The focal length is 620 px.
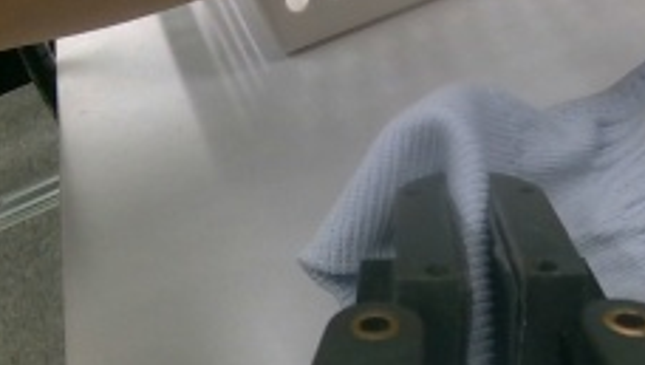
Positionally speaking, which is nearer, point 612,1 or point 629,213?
point 629,213

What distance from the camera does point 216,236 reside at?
0.632 ft

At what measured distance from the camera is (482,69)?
20.8 cm

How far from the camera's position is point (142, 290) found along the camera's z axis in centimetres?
18.7

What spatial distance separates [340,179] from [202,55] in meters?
0.100

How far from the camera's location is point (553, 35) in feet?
0.688

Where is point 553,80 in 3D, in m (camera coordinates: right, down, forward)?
(0.076, -0.034, 0.195)

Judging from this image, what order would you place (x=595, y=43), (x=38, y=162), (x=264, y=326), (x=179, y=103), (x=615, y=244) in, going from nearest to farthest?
1. (x=615, y=244)
2. (x=264, y=326)
3. (x=595, y=43)
4. (x=179, y=103)
5. (x=38, y=162)

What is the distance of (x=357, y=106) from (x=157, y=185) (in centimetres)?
7.2

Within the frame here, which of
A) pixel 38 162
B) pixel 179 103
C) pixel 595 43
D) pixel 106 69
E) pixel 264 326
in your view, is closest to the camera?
pixel 264 326

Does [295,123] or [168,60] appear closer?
[295,123]

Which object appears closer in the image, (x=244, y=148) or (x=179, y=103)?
(x=244, y=148)

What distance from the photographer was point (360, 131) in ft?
0.671

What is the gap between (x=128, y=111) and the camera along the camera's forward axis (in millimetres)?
245

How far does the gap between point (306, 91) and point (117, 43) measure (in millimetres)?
103

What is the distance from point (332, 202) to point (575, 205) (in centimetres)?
7.2

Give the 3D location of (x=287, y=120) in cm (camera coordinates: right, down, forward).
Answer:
(-1.1, -2.2, 21.8)

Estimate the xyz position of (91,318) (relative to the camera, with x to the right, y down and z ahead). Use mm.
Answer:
(-64, 39, 185)

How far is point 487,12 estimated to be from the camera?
0.227m

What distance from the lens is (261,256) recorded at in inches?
7.19

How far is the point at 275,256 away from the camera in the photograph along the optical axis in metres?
0.181

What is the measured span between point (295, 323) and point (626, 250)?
0.085 m

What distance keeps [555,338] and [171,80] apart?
0.209 metres
